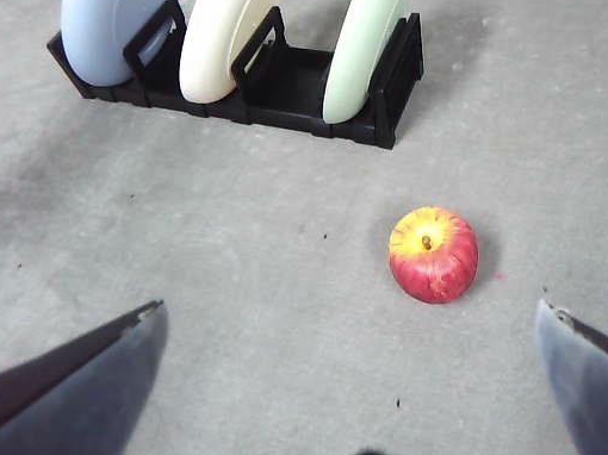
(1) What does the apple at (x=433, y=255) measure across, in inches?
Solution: 2.7 inches
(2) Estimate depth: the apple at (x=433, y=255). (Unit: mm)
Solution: 397 millimeters
